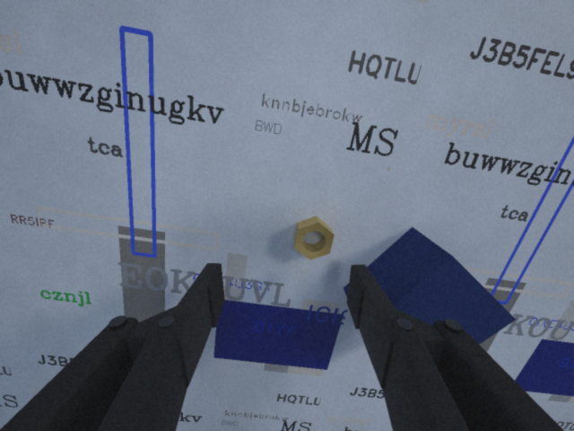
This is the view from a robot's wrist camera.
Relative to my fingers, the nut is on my right.
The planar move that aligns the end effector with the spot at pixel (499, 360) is 15.1 centimetres right and 8.5 centimetres down.
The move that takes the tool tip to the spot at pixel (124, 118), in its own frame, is 7.7 centimetres left, 7.5 centimetres up and 2.6 centimetres forward.
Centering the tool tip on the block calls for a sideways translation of 6.8 centimetres right.
